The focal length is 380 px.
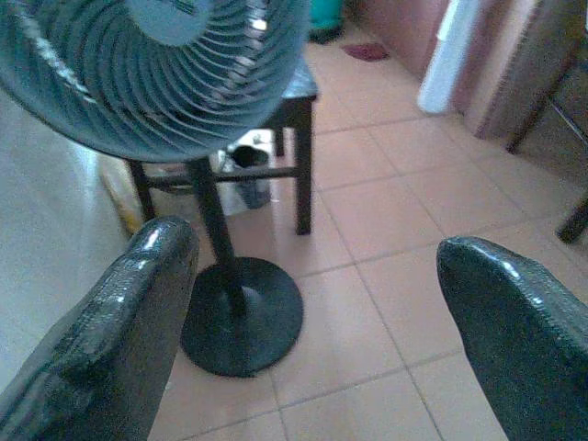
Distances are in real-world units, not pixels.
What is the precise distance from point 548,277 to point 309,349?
0.772m

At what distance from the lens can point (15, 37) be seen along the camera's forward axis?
241 millimetres

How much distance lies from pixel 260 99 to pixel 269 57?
35 mm

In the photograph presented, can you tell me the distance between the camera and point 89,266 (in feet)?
2.093

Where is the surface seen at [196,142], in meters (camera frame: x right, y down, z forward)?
(-0.084, -0.065, 0.311)

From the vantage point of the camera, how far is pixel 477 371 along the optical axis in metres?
0.086

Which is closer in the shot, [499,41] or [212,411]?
[212,411]

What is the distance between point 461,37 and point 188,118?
3.812 feet

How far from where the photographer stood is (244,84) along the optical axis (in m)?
0.314

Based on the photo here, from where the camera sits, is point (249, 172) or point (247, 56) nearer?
point (247, 56)

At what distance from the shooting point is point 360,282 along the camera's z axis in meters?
0.890

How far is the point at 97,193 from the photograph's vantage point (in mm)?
756

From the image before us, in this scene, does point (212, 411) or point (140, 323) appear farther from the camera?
point (212, 411)

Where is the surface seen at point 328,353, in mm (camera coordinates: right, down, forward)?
(67, 281, 793)

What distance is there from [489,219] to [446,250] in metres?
1.036

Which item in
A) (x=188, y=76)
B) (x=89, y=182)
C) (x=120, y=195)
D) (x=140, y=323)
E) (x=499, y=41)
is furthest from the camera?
(x=499, y=41)

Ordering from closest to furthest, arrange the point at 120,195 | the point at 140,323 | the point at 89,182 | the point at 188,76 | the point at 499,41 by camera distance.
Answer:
the point at 140,323
the point at 188,76
the point at 89,182
the point at 120,195
the point at 499,41

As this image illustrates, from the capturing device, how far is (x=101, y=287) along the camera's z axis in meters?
0.067

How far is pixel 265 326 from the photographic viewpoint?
802 mm

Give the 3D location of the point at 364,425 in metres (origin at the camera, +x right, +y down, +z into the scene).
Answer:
(0.129, 0.391, 0.709)

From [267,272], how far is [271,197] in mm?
253

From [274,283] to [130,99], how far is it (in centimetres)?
62.8

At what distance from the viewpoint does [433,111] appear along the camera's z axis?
4.374 feet
